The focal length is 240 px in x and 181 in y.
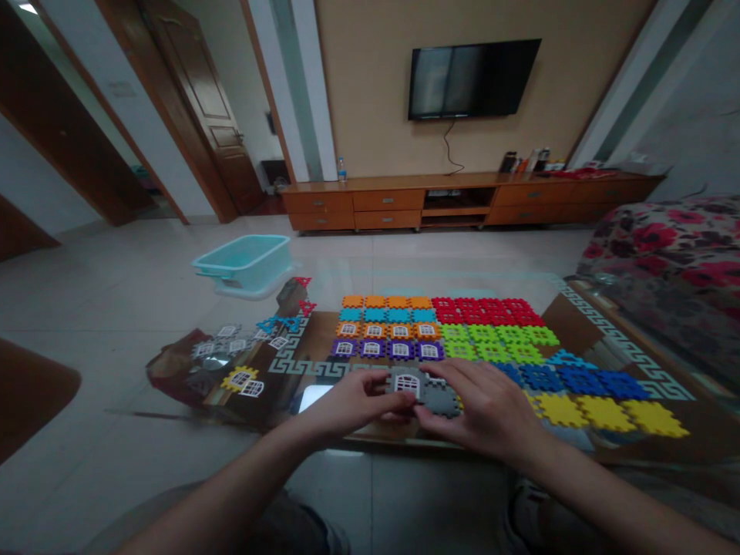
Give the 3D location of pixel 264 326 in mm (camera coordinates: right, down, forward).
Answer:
(-243, 151, 541)

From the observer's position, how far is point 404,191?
1667 millimetres

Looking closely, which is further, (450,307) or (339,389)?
(450,307)

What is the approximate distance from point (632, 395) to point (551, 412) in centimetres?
14.3

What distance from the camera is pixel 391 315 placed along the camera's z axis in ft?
1.84

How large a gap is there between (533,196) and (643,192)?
0.60m

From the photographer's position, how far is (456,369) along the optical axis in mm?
276

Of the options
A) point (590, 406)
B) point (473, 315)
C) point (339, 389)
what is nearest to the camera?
point (339, 389)

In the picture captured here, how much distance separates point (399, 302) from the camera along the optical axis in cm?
60.2

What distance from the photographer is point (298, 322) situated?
562mm

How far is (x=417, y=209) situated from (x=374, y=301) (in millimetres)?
1399

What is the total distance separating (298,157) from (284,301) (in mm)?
1716

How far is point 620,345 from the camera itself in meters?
0.48

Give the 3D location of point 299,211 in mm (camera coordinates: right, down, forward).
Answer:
(-558, -685, 1847)

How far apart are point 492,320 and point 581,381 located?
7.15 inches

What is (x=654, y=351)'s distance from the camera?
23.05 inches

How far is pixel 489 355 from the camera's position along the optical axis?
45.7cm

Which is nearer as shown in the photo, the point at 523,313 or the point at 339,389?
the point at 339,389

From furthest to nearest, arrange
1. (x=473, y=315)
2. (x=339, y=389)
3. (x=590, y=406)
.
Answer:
(x=473, y=315), (x=590, y=406), (x=339, y=389)

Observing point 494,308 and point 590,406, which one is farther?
point 494,308

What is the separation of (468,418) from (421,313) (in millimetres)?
334

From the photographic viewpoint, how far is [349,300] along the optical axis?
0.62 m

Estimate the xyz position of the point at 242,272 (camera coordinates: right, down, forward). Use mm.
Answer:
(-325, -17, 593)
